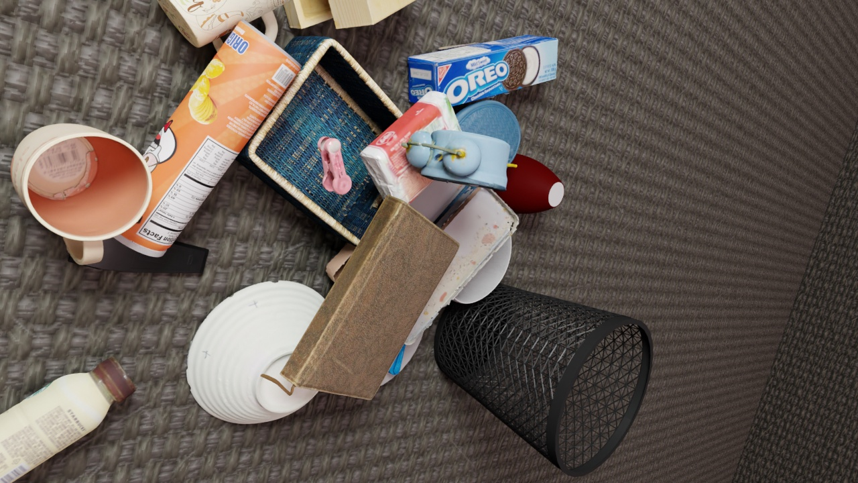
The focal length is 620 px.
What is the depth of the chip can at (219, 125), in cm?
53.8
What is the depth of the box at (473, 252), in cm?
74.6
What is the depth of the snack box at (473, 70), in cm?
78.7
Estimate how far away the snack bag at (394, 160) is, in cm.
65.9
